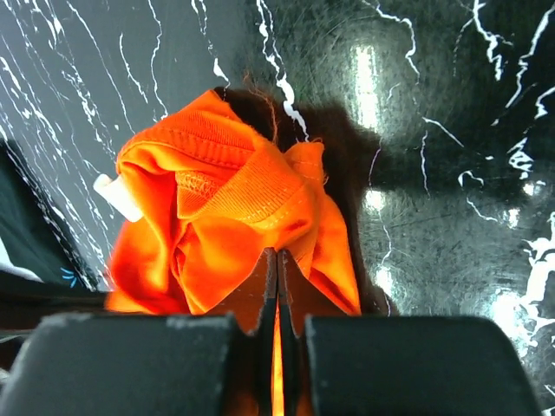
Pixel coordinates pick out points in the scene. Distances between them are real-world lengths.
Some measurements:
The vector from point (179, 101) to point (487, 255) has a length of 175 millimeters.
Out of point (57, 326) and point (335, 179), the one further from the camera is point (335, 179).
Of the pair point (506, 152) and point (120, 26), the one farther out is point (120, 26).
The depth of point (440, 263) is 152 millimeters.
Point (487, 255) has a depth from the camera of 137 millimeters.
